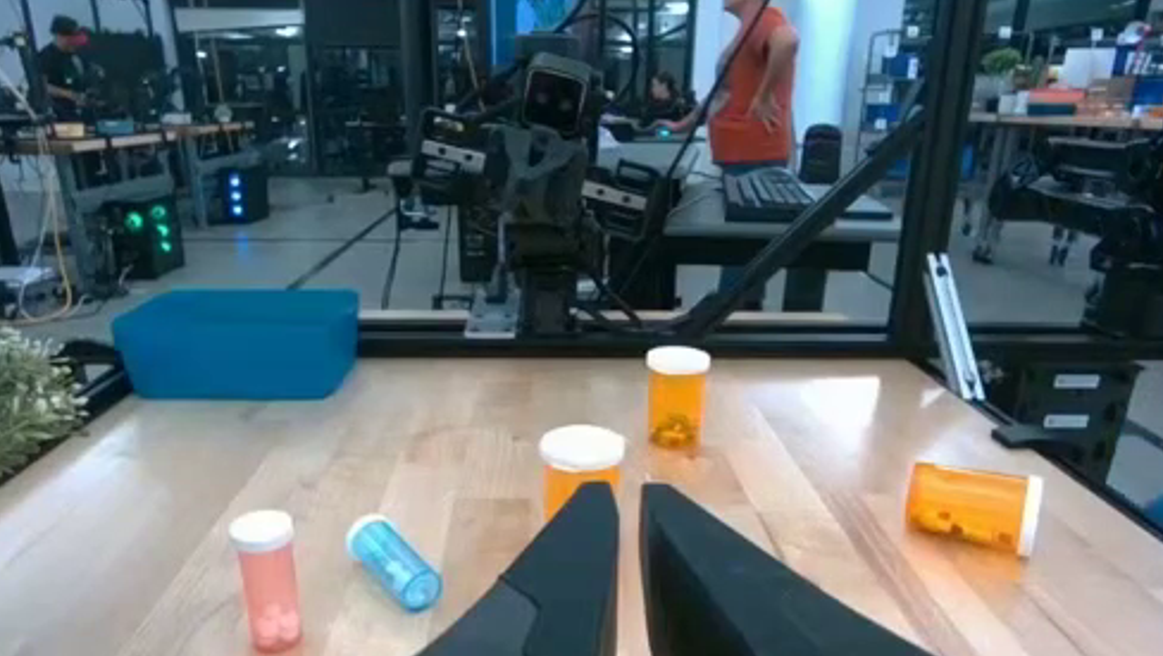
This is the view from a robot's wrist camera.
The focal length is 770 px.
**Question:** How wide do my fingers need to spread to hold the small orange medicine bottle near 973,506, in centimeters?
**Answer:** 3.9

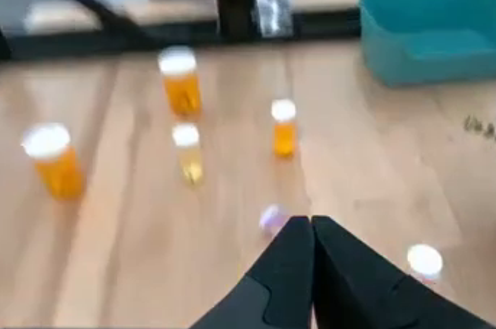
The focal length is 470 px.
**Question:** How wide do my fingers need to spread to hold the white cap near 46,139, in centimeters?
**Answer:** 4.9

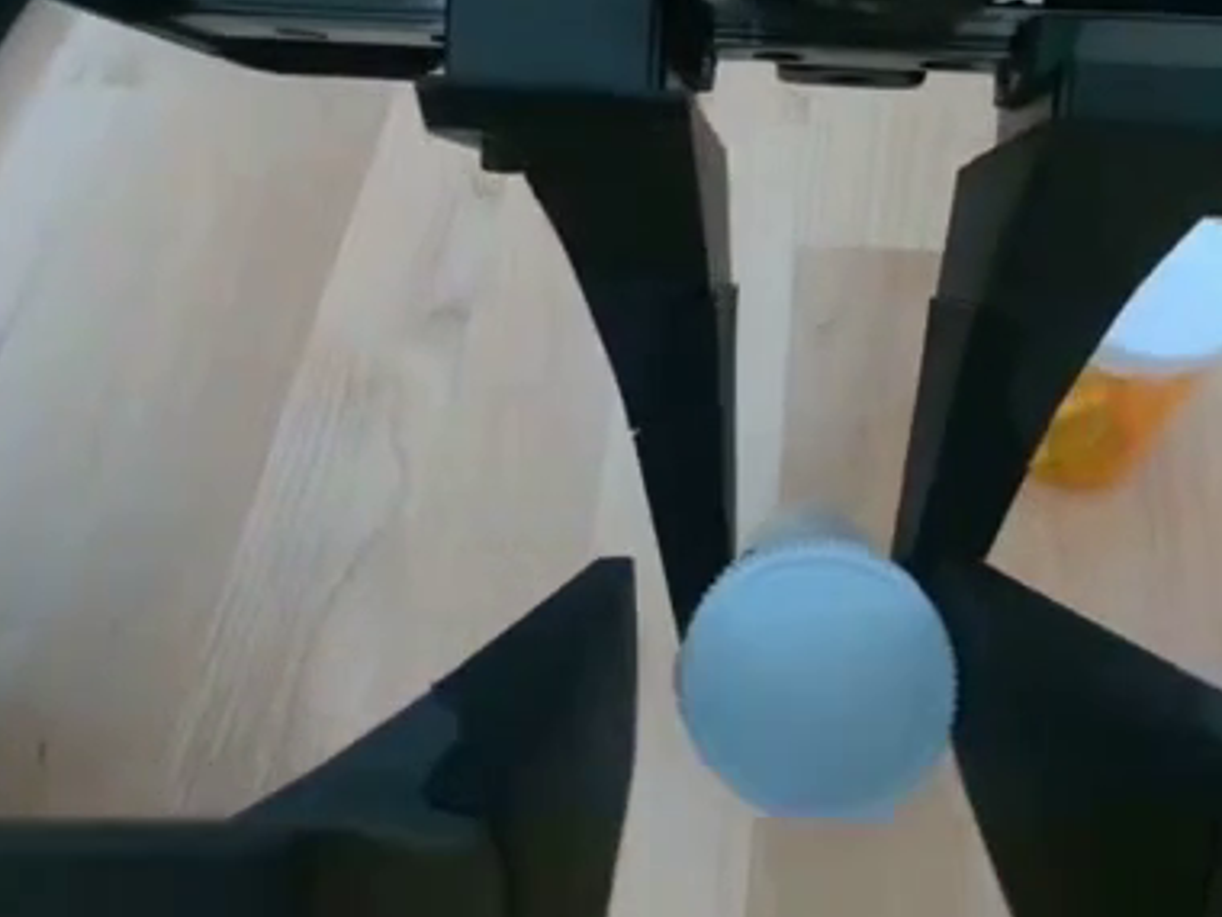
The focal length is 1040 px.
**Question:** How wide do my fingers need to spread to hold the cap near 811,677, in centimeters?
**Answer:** 2.6

